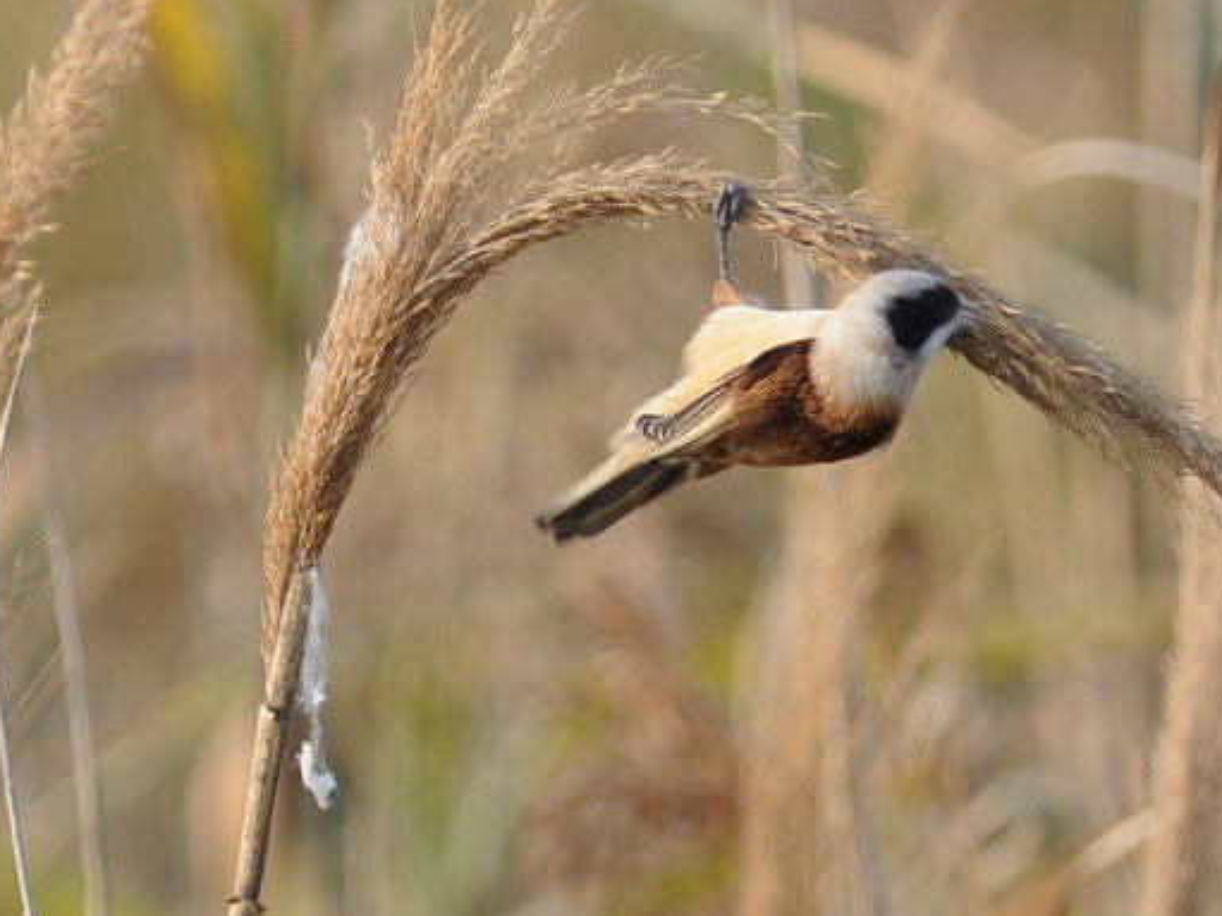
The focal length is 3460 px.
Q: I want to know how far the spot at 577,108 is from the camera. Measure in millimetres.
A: approximately 734 mm
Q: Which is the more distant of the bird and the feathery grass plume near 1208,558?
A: the feathery grass plume
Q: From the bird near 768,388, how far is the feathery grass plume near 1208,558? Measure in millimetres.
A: approximately 167 mm
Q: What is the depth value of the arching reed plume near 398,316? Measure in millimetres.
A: approximately 715 mm
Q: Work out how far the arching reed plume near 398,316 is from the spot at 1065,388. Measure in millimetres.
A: approximately 139 mm
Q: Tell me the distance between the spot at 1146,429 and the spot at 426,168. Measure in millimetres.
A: approximately 160 mm
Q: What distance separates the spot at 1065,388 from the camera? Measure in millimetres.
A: approximately 708 mm
